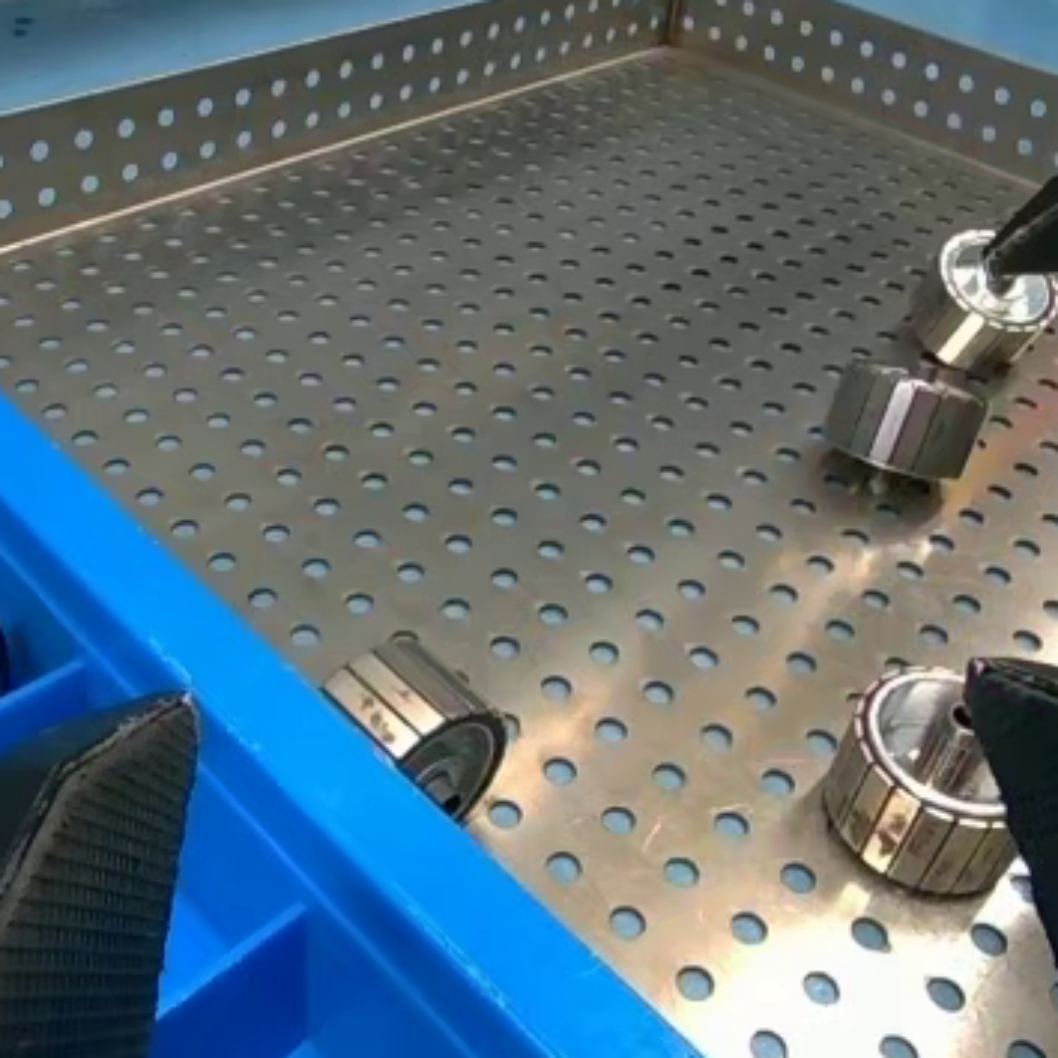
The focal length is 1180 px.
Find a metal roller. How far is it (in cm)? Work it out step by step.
Pixel: (910, 793)
Edges: (873, 686), (942, 893)
Apparent size = sqrt((942 - 873)**2 + (893 - 686)**2) = 218 px
Physical size ~ 4.1 cm
Depth = focal length * physical size / apparent size = 1180 * 4.1 / 218 = 22.2 cm
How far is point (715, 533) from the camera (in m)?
0.303
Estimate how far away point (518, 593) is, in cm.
27.9
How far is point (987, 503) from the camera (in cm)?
32.6
